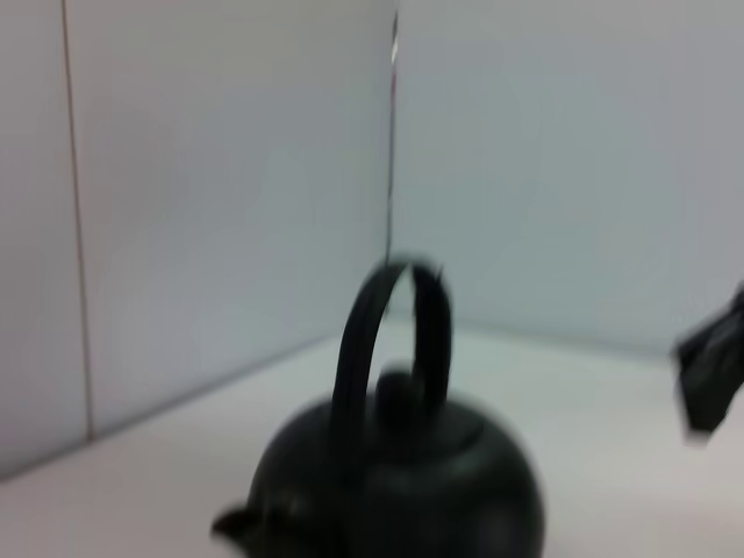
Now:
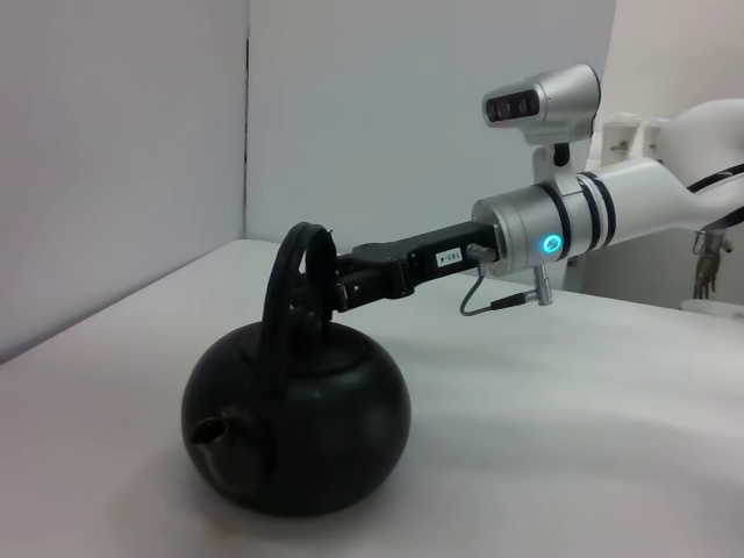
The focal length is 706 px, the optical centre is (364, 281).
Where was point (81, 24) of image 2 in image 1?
[211, 51]
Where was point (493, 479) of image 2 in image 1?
out of view
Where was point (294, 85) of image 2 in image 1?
[451, 115]
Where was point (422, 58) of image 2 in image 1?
[597, 66]
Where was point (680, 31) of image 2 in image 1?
out of view
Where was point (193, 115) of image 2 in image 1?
[340, 151]
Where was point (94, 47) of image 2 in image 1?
[226, 74]
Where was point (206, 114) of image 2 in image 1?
[355, 151]
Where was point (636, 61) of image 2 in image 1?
out of view
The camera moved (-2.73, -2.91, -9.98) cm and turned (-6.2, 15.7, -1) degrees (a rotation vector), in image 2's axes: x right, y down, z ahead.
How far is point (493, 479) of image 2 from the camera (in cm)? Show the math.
Match in image 1: out of view, so can't triangulate
Depth ~ 45.1 cm
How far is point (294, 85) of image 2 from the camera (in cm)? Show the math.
Match in image 1: (451, 115)
Lens distortion: small
Corrected for the turn = (451, 115) rotated by (6.2, -15.7, 1) degrees = (259, 31)
Disparity in y = 31 - 85 = -54 px
Pixels from centre = 31 - 281 = -250 px
Depth = (focal length * move down - pixels from centre * move ahead) / disparity = (706 * (-2.91) - (-250) * (-9.98)) / (-54) = (-2054.46 - 2495) / (-54) = -4549.46 / (-54) = 84.2 cm
